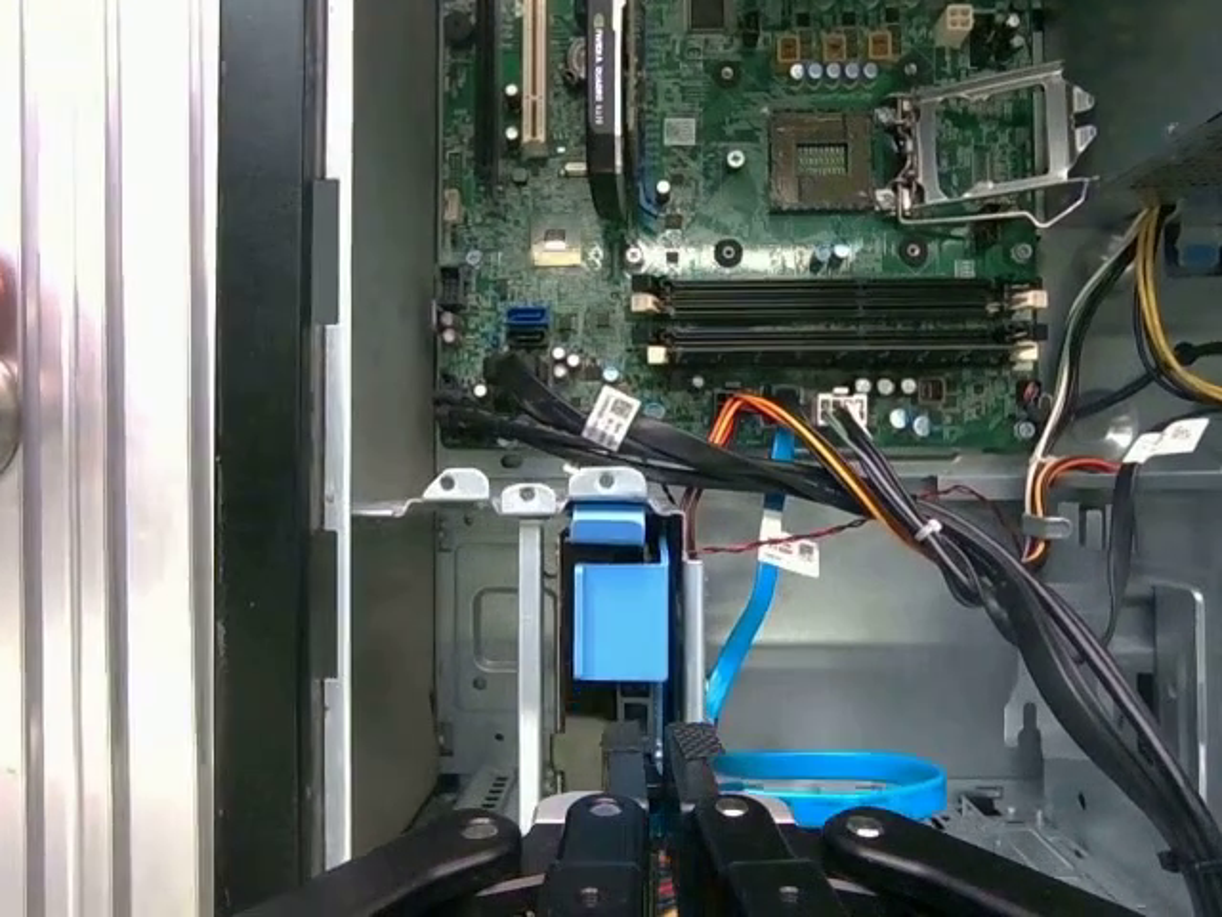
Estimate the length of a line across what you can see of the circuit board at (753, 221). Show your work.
Actual span ≈ 23.9 cm
Edges: (441, 215), (1029, 227)
Span in the image = sqrt((1029 - 441)^2 + (227 - 215)^2) = 588 px
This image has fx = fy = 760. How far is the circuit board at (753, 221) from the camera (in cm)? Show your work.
Depth = focal length * actual span / span in the image = 760 * 23.9 / 588 = 30.9 cm
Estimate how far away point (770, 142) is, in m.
0.311
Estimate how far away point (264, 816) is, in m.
0.157
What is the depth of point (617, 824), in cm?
11.0
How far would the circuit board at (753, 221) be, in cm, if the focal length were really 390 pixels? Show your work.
Depth = focal length * actual span / span in the image = 390 * 23.9 / 588 = 15.9 cm
